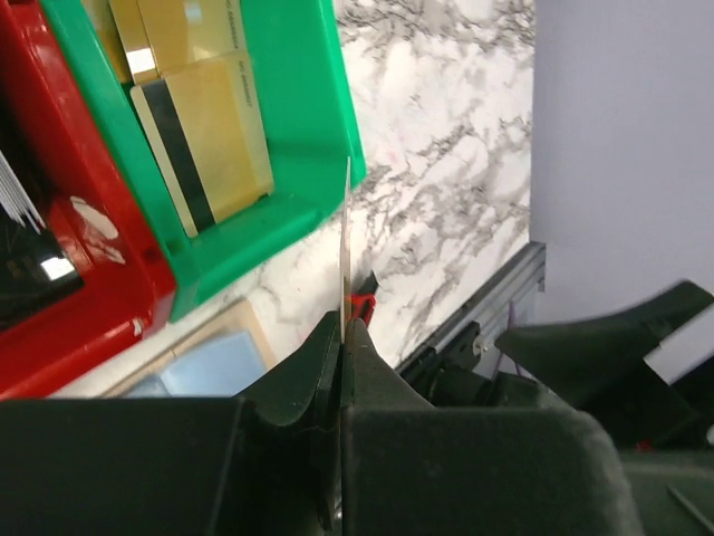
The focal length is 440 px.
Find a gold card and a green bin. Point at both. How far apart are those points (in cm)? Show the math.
Gold card: pixel (199, 112), depth ~ 23.0 cm
Green bin: pixel (293, 39), depth ~ 21.8 cm
Offset across the image ~ 6.1 cm
Depth offset = 23.0 - 21.8 = 1.2 cm
Distance = sqrt(offset across the image**2 + depth offset**2) = sqrt(6.1**2 + 1.2**2) = 6.2 cm
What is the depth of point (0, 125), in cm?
16.1
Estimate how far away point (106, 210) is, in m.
0.15
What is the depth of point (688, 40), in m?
0.46
